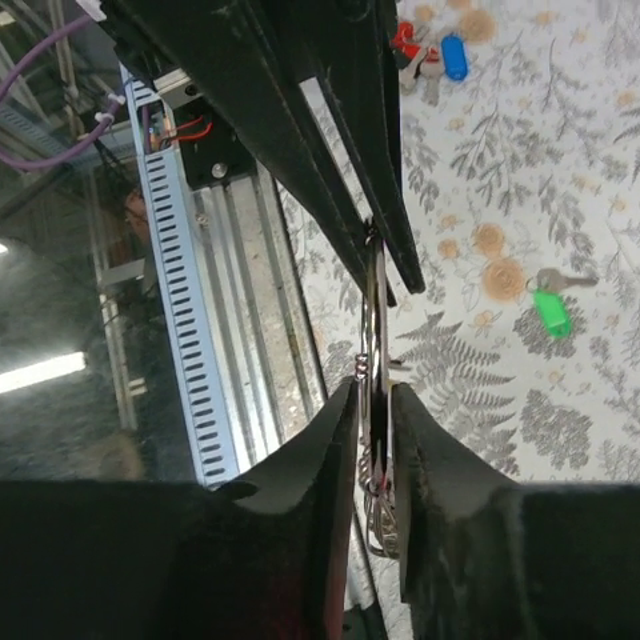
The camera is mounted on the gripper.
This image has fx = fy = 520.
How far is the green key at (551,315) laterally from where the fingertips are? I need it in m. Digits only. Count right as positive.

0.154

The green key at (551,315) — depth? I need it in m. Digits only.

0.463

